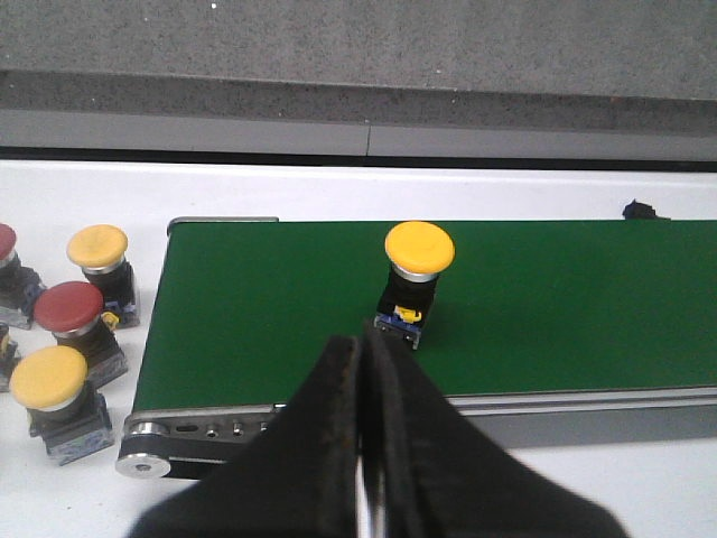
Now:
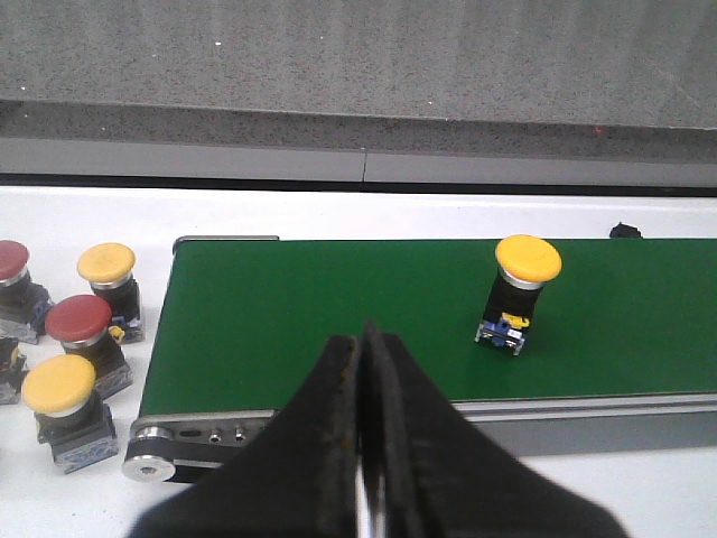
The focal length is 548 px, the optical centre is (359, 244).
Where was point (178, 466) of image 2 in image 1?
[175, 463]
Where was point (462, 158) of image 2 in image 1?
[471, 131]
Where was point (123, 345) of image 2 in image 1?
[118, 331]
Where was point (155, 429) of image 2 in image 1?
[149, 425]
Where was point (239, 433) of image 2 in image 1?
[236, 428]
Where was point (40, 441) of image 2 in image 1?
[32, 434]
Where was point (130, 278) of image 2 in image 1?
[123, 261]
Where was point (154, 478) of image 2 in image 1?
[149, 474]
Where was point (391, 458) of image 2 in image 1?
on the gripper
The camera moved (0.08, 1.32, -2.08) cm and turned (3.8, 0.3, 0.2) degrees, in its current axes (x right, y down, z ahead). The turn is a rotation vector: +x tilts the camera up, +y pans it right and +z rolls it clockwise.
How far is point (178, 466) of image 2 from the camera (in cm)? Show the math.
Match in image 1: (175, 463)
Lens distortion: small
With the camera's turn undone = (175, 463) rotated by (-3.8, -0.3, -0.2) degrees = (167, 507)
Disparity in y = 507 - 466 = 41 px
Pixels from centre = 507 - 244 = 263 px
Depth = (focal length * move down - pixels from centre * move ahead) / disparity = (548 * 1.32 - 263 * (-2.08)) / 41 = (723.36 - (-547.04)) / 41 = 1270.4 / 41 = 31.0 cm
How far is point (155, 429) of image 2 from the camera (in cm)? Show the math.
Match in image 1: (149, 425)
Lens distortion: small
With the camera's turn undone = (149, 425) rotated by (-3.8, -0.3, -0.2) degrees = (141, 467)
Disparity in y = 467 - 429 = 38 px
Pixels from centre = 467 - 244 = 223 px
Depth = (focal length * move down - pixels from centre * move ahead) / disparity = (548 * 1.32 - 223 * (-2.08)) / 38 = (723.36 - (-463.84)) / 38 = 1187.2 / 38 = 31.2 cm
